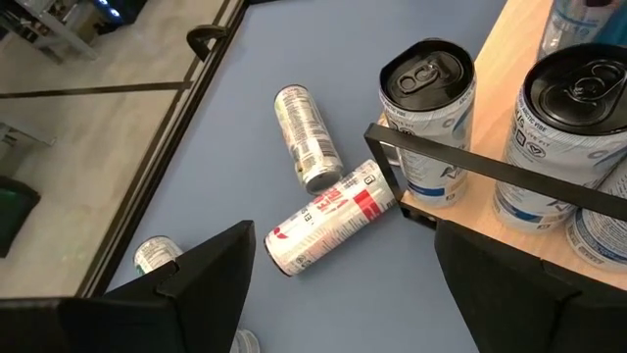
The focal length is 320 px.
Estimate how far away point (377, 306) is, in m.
0.33
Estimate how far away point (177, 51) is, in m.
2.48
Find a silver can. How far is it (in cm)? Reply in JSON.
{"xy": [318, 166], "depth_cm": 37.4}
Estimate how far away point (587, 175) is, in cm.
17.0
